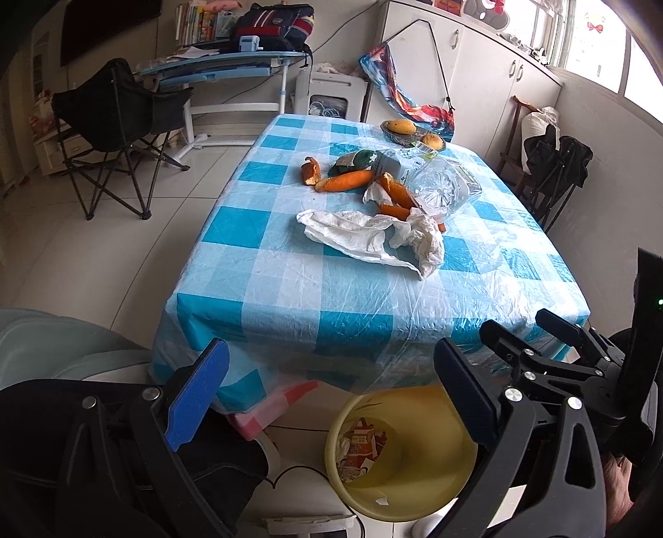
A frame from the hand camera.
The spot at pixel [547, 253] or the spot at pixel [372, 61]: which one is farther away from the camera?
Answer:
spot at pixel [372, 61]
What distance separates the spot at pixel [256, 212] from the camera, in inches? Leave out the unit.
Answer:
9.7
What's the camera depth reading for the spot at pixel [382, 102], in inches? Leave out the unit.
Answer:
43.1
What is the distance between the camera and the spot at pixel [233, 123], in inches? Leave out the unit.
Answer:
52.7
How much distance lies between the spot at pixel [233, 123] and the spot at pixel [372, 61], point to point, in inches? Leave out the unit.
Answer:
36.5
